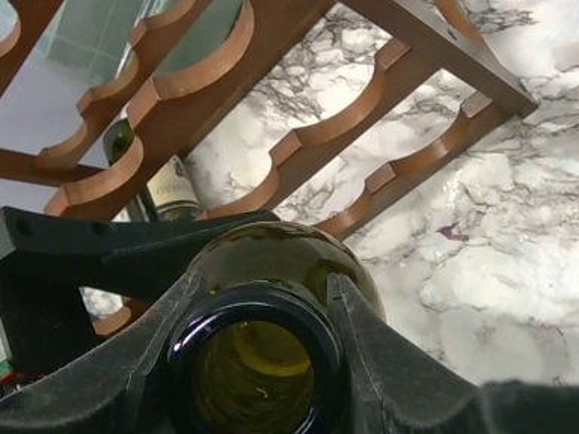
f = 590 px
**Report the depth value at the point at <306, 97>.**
Approx. 582 mm.

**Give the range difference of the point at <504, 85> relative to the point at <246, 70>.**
Approx. 88 mm.

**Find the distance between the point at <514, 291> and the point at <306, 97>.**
Approx. 275 mm.

